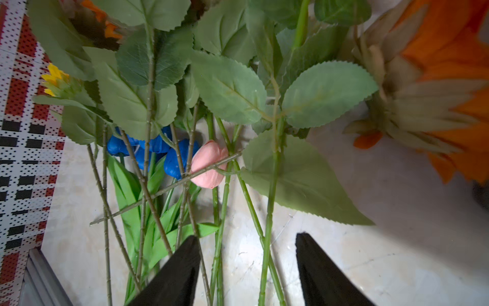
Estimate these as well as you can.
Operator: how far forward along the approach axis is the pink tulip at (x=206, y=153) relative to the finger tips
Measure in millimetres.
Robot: 78 millimetres.
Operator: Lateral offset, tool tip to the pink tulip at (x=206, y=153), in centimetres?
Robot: Estimate: 3.8 centimetres to the left.
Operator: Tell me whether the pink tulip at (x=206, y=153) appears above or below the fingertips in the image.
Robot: In the image, the pink tulip at (x=206, y=153) is above the fingertips.
